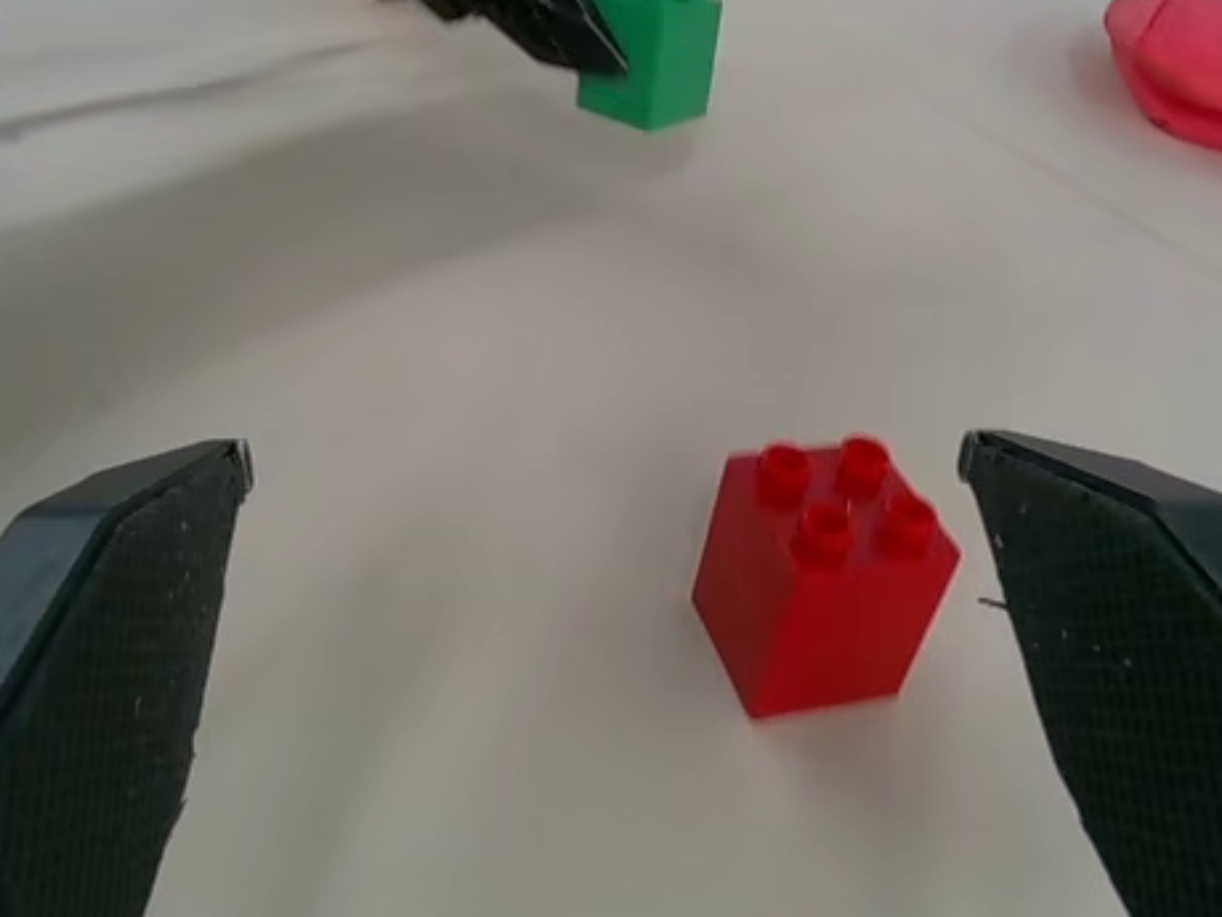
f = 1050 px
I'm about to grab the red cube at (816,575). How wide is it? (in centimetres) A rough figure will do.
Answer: 5 cm
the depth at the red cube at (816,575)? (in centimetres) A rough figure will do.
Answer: 17 cm
